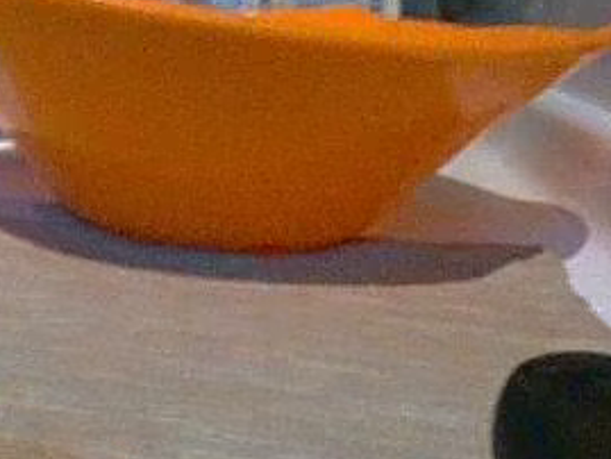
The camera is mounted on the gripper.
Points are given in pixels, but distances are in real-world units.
The distance of the spot at pixel (x=339, y=426) from the spot at pixel (x=500, y=255) is about 118 mm.
The estimated depth of the spot at pixel (x=346, y=164) from the camera is 210 mm.
In the real scene, the spot at pixel (x=414, y=362) and the spot at pixel (x=101, y=346) are separated by 59 mm, point to point.
From where the picture was taken, the spot at pixel (x=201, y=241) is about 228 mm away.
In the depth comparison of the spot at pixel (x=371, y=301) and the spot at pixel (x=101, y=346), the closer one is the spot at pixel (x=101, y=346).
The distance from the camera to the spot at pixel (x=339, y=426) is 148 mm.
The distance between the lens and the spot at pixel (x=414, y=362) is 178 mm.
The z-distance from the camera to the spot at pixel (x=500, y=255) is 254 mm.
